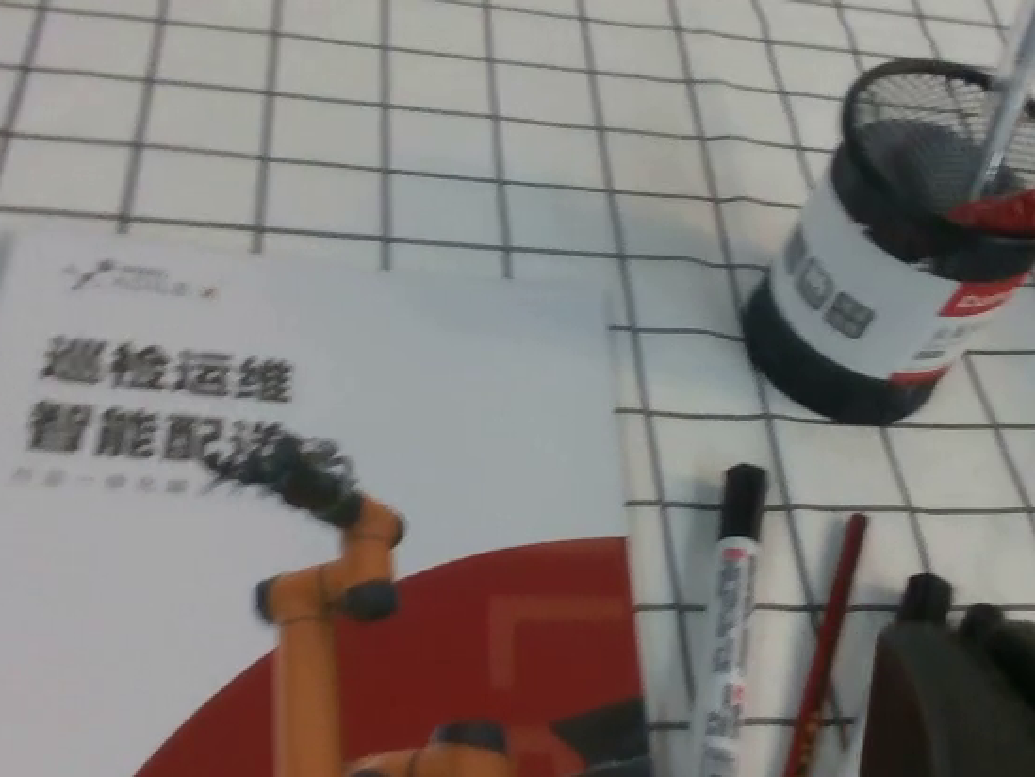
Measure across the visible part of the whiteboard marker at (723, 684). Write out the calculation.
Actual span ≈ 1.3 cm
Edge pixels: (699, 681), (743, 687)
Apparent span = √((743 − 699)² + (687 − 681)²) = 44 px
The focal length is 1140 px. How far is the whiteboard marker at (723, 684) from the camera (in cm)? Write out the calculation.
Depth = focal length × actual span ÷ apparent span = 1140 × 1.3 ÷ 44 = 33.7 cm
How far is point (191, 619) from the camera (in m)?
0.335
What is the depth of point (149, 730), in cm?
31.5
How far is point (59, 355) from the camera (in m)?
0.377
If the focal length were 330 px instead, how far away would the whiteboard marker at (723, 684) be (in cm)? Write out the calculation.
Depth = focal length × actual span ÷ apparent span = 330 × 1.3 ÷ 44 = 9.8 cm
